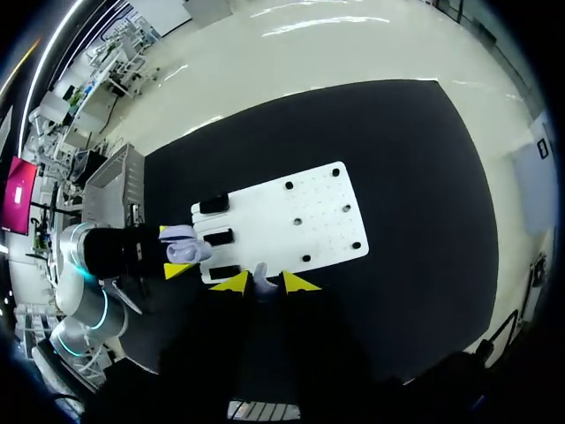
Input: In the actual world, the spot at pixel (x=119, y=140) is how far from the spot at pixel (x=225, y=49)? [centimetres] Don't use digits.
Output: One hundred eighty-nine centimetres
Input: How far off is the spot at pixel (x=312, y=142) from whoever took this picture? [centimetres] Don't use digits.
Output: Thirty-two centimetres
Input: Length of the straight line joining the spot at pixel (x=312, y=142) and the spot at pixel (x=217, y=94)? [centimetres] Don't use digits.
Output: One hundred fifty-nine centimetres
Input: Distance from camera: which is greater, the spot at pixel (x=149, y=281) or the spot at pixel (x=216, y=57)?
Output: The spot at pixel (x=216, y=57)
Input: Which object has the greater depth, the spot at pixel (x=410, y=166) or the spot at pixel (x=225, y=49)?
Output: The spot at pixel (x=225, y=49)
